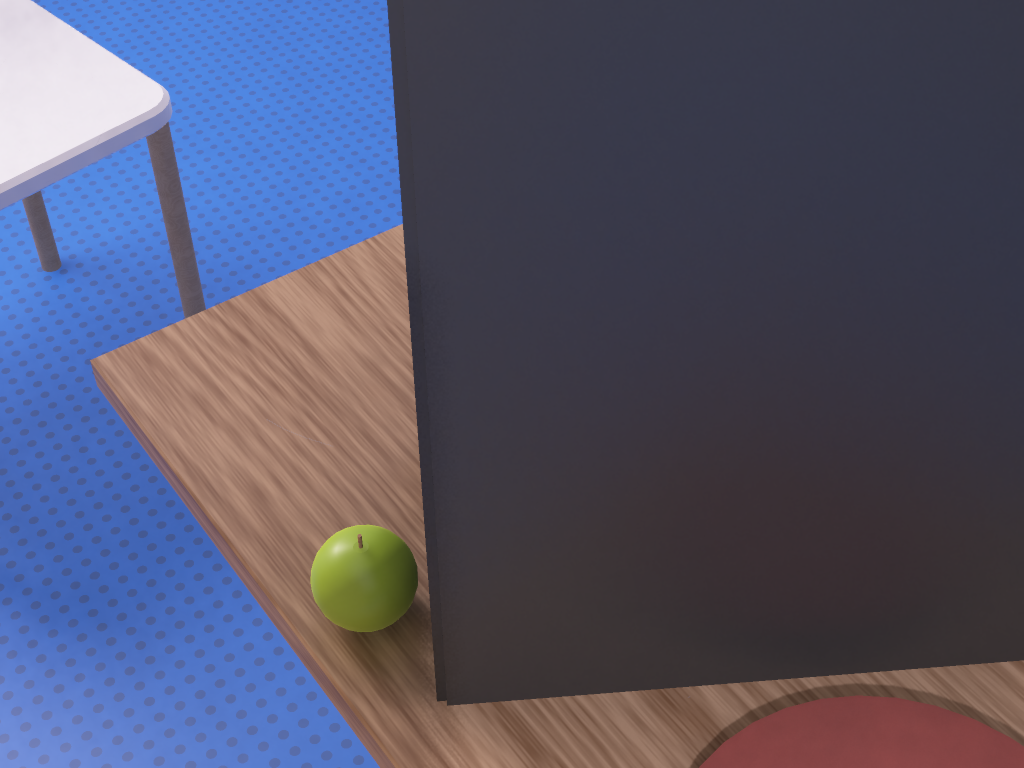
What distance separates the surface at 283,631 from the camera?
About 924 mm.

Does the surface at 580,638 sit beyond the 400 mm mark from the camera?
yes

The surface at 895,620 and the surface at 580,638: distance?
Roughly 180 mm.

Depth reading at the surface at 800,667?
Close to 866 mm.

